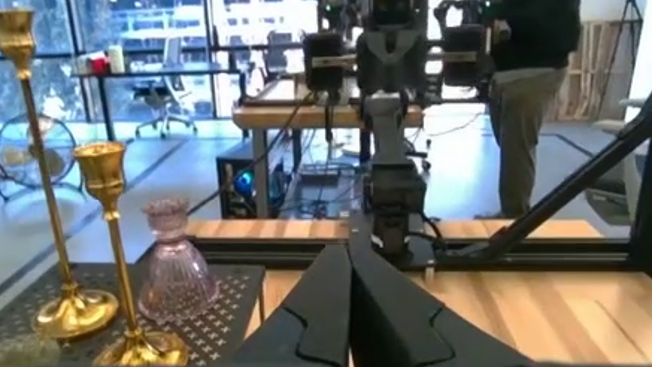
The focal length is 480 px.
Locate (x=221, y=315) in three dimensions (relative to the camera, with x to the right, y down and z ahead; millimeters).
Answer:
(-90, 113, 409)

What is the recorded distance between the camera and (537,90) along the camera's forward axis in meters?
2.02

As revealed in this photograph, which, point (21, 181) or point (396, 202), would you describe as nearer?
point (396, 202)

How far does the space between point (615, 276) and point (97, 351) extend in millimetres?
719

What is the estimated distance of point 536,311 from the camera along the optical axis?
2.171 feet

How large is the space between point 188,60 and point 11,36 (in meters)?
4.66

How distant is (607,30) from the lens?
464.7cm

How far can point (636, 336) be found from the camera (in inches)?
23.77

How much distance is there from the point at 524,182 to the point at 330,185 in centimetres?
127.9

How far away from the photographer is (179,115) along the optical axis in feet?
16.10

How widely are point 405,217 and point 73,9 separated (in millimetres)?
4959

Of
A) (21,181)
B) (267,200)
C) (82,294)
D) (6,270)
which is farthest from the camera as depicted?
(21,181)

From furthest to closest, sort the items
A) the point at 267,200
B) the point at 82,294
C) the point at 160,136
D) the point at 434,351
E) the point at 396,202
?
the point at 160,136
the point at 267,200
the point at 396,202
the point at 82,294
the point at 434,351

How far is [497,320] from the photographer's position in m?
0.64

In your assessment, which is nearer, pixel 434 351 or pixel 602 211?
pixel 434 351

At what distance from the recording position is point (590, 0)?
4616mm

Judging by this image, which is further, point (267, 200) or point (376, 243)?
point (267, 200)

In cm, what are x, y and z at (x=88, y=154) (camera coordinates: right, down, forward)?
(-14.5, -1.8, 28.8)

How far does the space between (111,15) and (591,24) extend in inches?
181.38

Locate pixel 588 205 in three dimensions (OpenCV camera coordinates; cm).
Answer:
(118.3, 9.8, 222.1)

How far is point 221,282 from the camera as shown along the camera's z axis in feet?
1.51

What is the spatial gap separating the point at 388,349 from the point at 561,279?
2.489ft

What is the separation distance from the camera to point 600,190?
2.20 m
